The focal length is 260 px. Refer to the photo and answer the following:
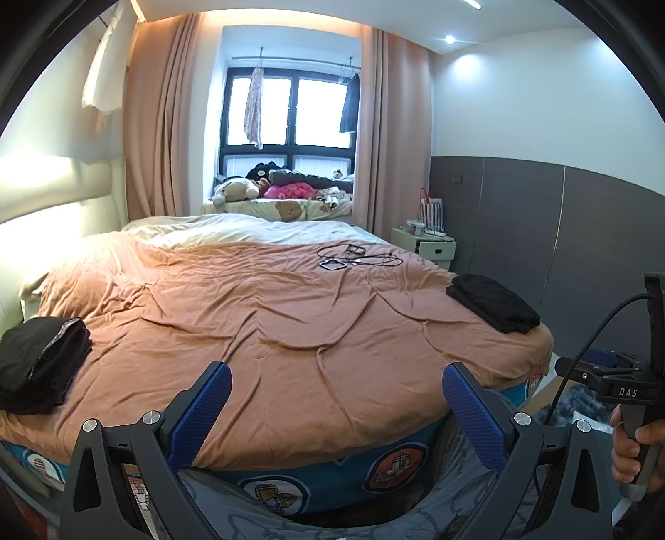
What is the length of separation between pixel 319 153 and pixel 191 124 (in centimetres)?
157.2

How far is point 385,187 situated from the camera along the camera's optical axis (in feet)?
6.40

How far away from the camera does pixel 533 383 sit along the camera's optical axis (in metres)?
0.57

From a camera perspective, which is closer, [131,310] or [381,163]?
[131,310]

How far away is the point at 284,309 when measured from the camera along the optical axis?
0.69 m

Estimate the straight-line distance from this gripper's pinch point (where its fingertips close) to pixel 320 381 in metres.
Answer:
0.34

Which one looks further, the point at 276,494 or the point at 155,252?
the point at 155,252

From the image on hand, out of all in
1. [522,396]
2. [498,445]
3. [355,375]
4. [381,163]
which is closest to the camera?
[498,445]

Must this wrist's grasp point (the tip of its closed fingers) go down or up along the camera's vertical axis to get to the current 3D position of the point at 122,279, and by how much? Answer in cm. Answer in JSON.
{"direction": "up", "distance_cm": 6.5}

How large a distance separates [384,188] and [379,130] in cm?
49.6

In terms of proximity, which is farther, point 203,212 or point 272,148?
point 272,148

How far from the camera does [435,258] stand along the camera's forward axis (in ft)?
6.32

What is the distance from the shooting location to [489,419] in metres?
0.07

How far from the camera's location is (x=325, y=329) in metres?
0.60

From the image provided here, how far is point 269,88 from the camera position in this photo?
205.1 cm

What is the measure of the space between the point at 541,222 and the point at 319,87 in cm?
258.5

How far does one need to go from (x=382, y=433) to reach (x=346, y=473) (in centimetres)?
13.3

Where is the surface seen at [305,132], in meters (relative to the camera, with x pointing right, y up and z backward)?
(-0.318, 1.722, -2.439)

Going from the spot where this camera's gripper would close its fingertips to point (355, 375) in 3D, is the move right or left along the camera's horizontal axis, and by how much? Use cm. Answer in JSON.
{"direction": "right", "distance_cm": 4.1}

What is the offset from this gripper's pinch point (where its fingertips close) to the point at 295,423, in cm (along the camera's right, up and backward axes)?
(-5.7, -16.9, -21.3)

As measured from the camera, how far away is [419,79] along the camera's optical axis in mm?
1648

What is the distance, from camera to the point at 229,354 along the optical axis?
48.1cm

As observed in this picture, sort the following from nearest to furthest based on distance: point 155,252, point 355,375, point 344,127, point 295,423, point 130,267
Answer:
point 295,423, point 355,375, point 130,267, point 155,252, point 344,127

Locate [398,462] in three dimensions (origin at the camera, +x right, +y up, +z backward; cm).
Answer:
(13.6, -36.7, -43.6)

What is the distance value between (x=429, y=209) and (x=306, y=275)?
5.145ft

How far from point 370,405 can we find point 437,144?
7.672 feet

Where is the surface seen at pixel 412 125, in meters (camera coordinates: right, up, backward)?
(0.681, 1.405, -1.805)
